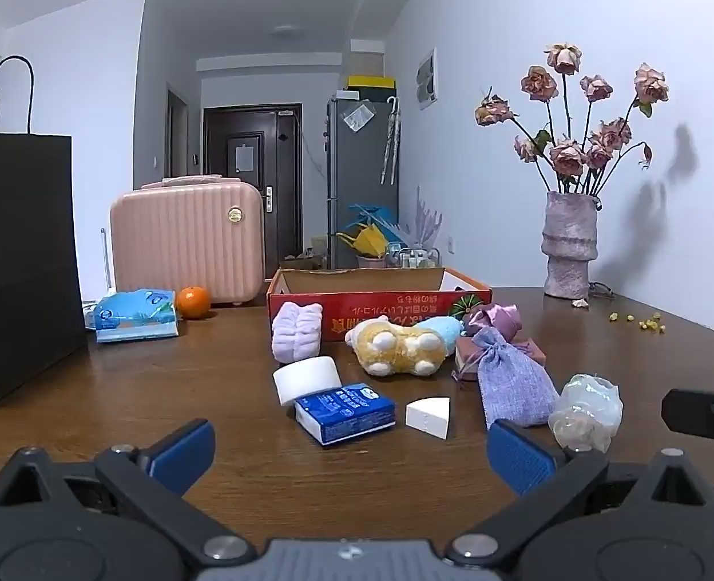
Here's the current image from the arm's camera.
- sensor-to-pink suitcase at <186, 243> distance: 30 inches
- point-to-point distance the brown table at <126, 392>–the pink suitcase at <186, 243>: 16 inches
- larger camera distance the tissue pack at <138, 314> or the white wedge at <429, 417>: The tissue pack
- 3D distance between the red cardboard box at <378, 301> and the white wedge at <429, 417>: 10 inches
- camera-to-purple pouch at <512, 383> distance: 15 inches
- the lilac plush at <296, 331> depth from viewpoint: 20 inches
